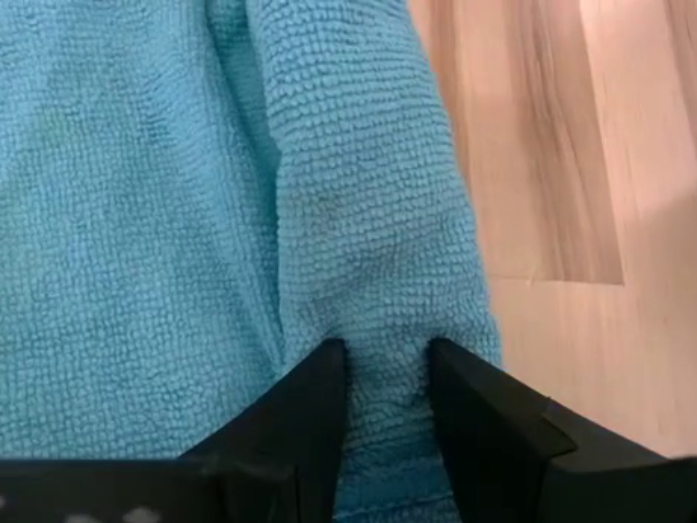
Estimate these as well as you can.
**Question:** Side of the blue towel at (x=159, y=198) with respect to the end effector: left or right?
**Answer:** Hmm, left.

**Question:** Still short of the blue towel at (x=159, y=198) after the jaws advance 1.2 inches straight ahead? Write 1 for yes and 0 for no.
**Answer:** 0

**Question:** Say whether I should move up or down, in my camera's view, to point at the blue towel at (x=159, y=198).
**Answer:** Move up in the image.

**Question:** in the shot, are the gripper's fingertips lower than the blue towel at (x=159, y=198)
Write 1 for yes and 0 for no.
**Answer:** 1.

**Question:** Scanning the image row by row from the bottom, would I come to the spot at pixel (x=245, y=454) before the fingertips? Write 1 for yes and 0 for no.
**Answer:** 1.

